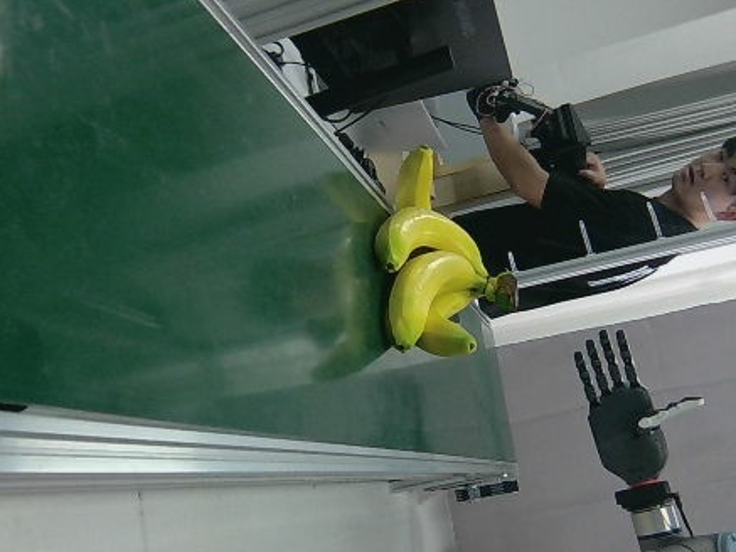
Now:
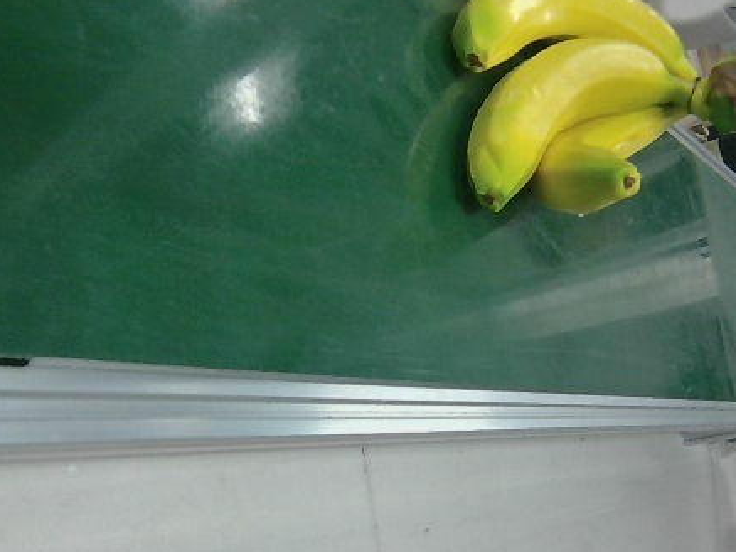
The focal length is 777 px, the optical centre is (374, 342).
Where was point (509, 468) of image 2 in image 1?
[257, 513]
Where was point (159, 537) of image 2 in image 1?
out of view
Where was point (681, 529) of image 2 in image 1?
out of view
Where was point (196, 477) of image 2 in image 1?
out of view
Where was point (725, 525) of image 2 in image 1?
out of view
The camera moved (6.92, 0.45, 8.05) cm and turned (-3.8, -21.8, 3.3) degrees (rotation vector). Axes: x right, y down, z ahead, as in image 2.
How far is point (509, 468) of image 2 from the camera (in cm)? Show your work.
In image 1: (257, 513)
Lens distortion: small
Without the rotation = (257, 513) rotated by (3.8, 21.8, -3.3) degrees = (565, 459)
Disparity in x = 565 - 509 = 56 px
Pixels from centre = 565 - 374 = 191 px
Depth = (focal length * move right - pixels from centre * move ahead) / disparity = (777 * 6.92 - 191 * 8.05) / 56 = (5376.84 - 1537.55) / 56 = 3839.29 / 56 = 68.6 cm
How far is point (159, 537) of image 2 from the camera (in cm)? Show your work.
In image 1: out of view, so can't triangulate
Depth by eye: about 41.6 cm
